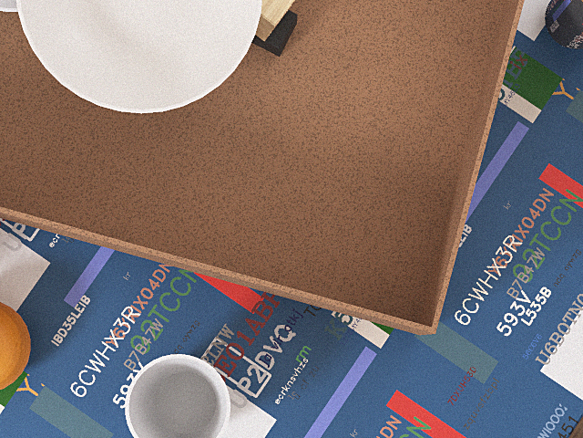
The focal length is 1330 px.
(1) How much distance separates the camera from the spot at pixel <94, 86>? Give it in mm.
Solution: The spot at pixel <94, 86> sits about 1038 mm away.
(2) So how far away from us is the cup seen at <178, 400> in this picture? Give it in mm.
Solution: Approximately 1109 mm.
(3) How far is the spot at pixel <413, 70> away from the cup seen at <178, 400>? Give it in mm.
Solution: That's roughly 342 mm.
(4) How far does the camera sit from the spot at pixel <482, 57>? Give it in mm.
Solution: Looks like 1138 mm.
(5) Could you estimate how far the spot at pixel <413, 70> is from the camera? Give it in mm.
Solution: I'd estimate 1137 mm.
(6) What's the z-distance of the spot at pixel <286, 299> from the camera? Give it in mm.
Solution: It's about 1121 mm away.
